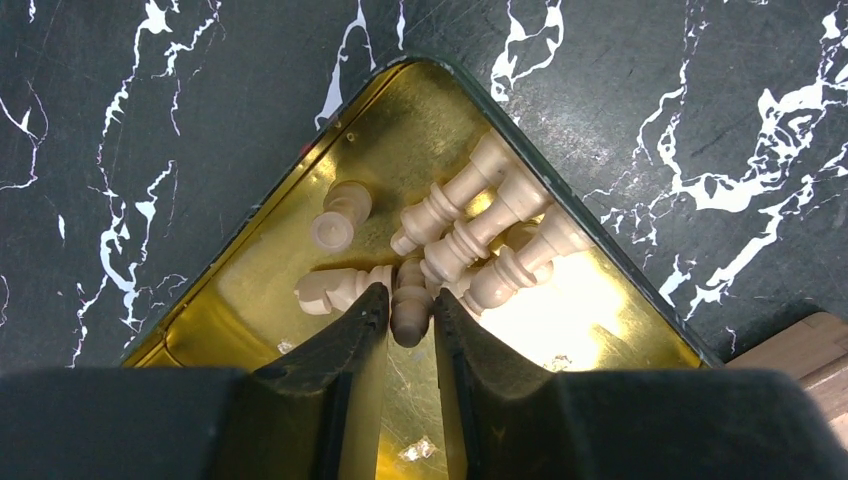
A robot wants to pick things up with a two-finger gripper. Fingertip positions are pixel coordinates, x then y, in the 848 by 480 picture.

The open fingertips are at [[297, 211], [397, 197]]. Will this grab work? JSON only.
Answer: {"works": true}

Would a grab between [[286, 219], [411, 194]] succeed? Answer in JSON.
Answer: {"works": true}

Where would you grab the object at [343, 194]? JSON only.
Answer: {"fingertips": [[304, 172], [390, 237]]}

